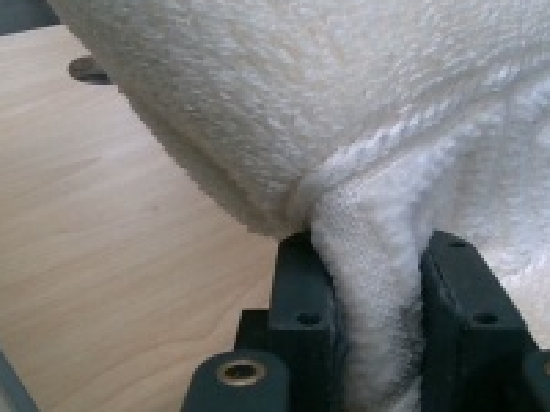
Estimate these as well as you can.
Q: Looking at this photo, is the spot at pixel (147, 135) or the spot at pixel (419, 179) farther from where the picture was taken? Reply in plain English.
A: The spot at pixel (147, 135) is further away.
Q: Looking at this photo, is the spot at pixel (111, 366) or the spot at pixel (196, 218) farther from where the picture was taken? Reply in plain English.
A: The spot at pixel (196, 218) is further away.
Q: Looking at this photo, is the spot at pixel (386, 72) or the spot at pixel (166, 407) farther from where the picture was taken? Reply in plain English.
A: The spot at pixel (166, 407) is further away.
Q: If I drew a straight line from the spot at pixel (419, 179) to the spot at pixel (389, 251), how long would it be in inches? Reply in plain English.
A: The distance is about 0.5 inches.
Q: How far apart, point to point, are the spot at pixel (147, 135) and the spot at pixel (111, 366) in inches? Reply in plain English.
A: Best guess: 7.7 inches.
